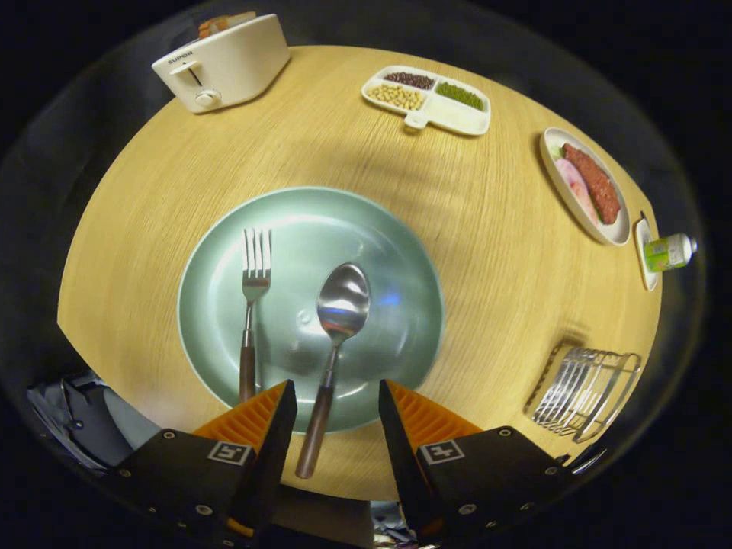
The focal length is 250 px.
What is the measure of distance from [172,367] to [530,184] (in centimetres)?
46.0

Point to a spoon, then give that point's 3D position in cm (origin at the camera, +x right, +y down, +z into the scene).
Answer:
(336, 328), at (-2.2, 4.7, 18.6)

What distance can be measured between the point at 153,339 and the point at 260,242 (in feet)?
0.570

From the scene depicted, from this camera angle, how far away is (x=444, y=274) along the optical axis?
21.1 centimetres

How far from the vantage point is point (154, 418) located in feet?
0.549

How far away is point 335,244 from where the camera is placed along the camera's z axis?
0.200 metres

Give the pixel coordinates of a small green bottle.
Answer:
[668,252]

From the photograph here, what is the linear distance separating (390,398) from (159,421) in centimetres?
28.8

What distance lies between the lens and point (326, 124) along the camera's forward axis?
23.5 centimetres

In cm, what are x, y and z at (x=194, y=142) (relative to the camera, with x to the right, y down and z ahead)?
(-21.6, -20.5, 22.6)

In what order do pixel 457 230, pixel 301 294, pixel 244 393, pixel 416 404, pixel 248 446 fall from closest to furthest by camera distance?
pixel 248 446 → pixel 416 404 → pixel 244 393 → pixel 301 294 → pixel 457 230

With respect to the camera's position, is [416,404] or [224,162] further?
[224,162]

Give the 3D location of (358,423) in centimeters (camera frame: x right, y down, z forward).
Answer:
(-0.2, 12.6, 15.4)

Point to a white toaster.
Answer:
[222, 65]

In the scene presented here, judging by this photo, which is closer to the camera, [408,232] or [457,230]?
[408,232]

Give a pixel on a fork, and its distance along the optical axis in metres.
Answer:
(252,293), 0.187 metres

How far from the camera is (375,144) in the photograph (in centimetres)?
23.0

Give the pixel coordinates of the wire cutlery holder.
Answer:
(584, 393)

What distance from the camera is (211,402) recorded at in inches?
7.03

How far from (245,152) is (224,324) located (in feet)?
0.699

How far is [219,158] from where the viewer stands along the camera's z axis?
0.222m

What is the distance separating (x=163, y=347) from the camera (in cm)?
18.4

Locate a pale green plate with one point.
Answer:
(378,252)
